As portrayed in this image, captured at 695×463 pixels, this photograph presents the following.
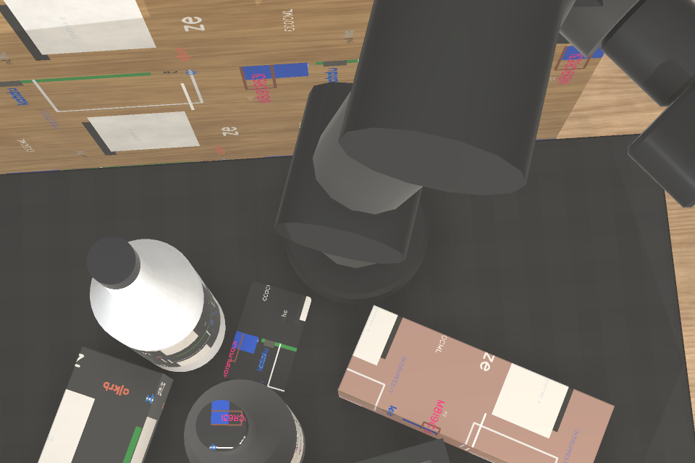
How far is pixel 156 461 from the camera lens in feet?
3.273

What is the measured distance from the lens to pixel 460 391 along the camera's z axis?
3.078 feet

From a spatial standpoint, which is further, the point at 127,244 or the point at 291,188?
the point at 291,188

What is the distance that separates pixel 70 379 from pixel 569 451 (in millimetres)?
398

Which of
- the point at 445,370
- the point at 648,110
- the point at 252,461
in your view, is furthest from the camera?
the point at 648,110

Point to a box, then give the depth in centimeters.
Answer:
[470, 396], 93.7 centimeters

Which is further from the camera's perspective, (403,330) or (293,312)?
(293,312)

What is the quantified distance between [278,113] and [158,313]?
64.1 cm

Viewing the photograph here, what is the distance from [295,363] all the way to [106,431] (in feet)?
0.555

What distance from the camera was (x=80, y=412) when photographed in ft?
3.114

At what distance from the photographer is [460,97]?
547mm

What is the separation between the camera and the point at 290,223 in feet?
2.653

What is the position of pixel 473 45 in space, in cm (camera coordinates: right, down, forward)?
(5.8, -8.6, 55.2)

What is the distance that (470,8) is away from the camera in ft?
1.825

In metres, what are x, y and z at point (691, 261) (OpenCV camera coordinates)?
(0.511, 0.045, 1.772)

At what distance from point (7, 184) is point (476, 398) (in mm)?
451

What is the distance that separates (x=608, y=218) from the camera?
1.040m

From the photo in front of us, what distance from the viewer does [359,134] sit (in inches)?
22.42
